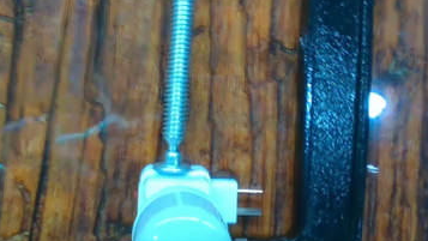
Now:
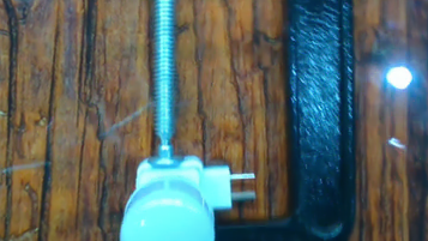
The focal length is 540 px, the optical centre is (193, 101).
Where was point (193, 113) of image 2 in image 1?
[202, 120]
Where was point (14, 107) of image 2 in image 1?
[14, 99]
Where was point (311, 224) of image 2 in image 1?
out of view
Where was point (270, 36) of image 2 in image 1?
[287, 46]
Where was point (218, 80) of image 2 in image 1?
[230, 88]
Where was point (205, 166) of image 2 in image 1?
[212, 177]
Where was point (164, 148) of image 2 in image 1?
[172, 155]
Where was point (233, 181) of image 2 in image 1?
[239, 196]
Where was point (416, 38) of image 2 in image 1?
out of view
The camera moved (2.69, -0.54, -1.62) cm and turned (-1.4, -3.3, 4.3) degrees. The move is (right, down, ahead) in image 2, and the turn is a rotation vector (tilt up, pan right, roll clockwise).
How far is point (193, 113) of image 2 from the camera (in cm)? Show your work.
Same point in image 1: (202, 120)
Lens distortion: small
Corrected for the turn = (202, 120) rotated by (1.4, 3.3, -4.3) degrees = (234, 105)
Parallax in x = 234 - 193 = 41 px
Pixels from centre = 234 - 193 = 41 px
Depth = (focal length * move right - pixels from centre * move ahead) / parallax = (540 * 2.69 - 41 * (-1.62)) / 41 = (1452.6 - (-66.42)) / 41 = 1519.02 / 41 = 37.0 cm
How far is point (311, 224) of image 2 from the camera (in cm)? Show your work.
Same point in image 1: out of view, so can't triangulate
Depth ~ 36.7 cm
